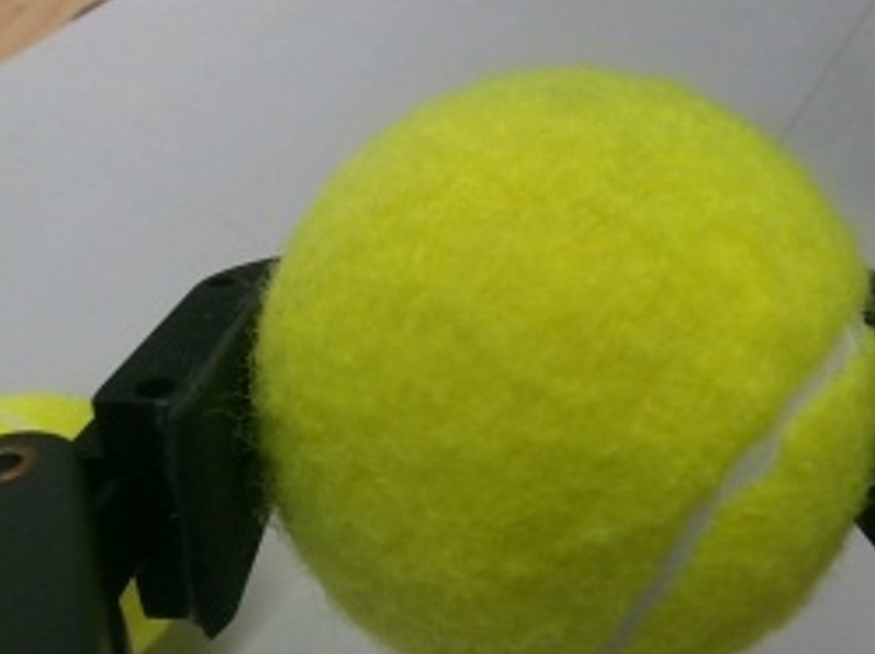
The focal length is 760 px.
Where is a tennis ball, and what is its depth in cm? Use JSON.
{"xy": [572, 361], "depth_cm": 6.7}
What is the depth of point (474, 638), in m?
0.075
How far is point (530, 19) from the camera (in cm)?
34.3
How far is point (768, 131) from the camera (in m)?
0.298
